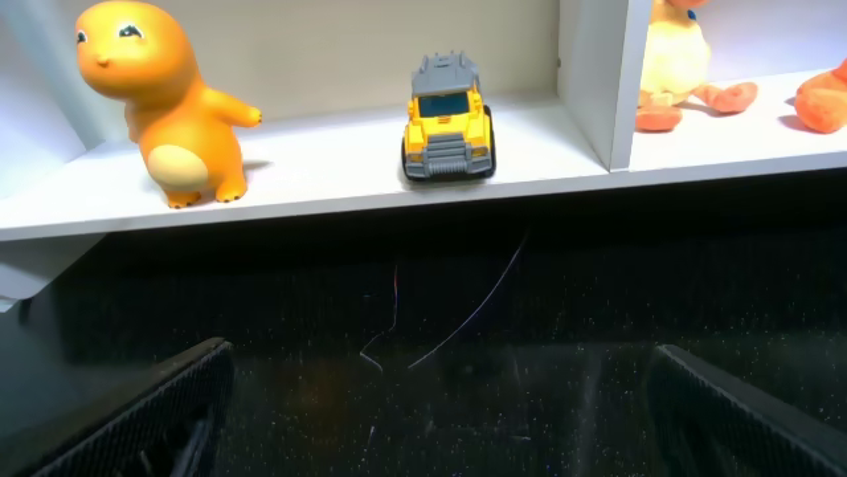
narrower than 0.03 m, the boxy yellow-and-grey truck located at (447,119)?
No.
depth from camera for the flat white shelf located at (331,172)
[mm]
338 mm.
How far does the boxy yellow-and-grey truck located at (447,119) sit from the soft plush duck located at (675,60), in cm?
18.1 cm.
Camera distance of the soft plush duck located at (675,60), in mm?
308 mm.
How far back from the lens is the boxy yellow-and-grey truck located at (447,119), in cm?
26.9 cm.
